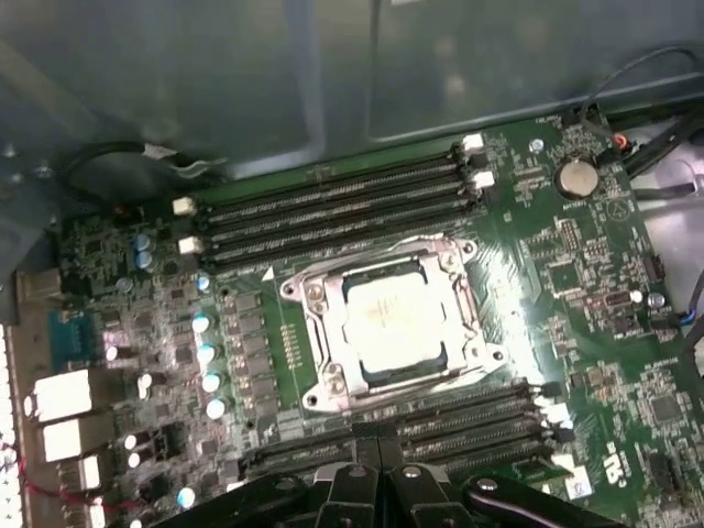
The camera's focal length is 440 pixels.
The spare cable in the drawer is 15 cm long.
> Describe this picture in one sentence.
A green circuit board with a shiny processor in a metal socket sits inside a grey metal case, with a black gripper reaching in from the bottom edge.
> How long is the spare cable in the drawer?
15 cm
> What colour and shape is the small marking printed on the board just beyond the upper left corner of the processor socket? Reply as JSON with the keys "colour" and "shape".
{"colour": "white", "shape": "triangle"}
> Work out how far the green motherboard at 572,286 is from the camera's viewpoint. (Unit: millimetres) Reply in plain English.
The depth of the green motherboard at 572,286 is 223 mm.
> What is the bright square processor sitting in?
It is sitting in a metal socket frame on the board.
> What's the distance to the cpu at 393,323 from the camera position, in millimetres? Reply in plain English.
In camera coordinates, the cpu at 393,323 has a depth of 212 mm.
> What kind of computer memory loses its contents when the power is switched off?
Volatile memory, such as RAM
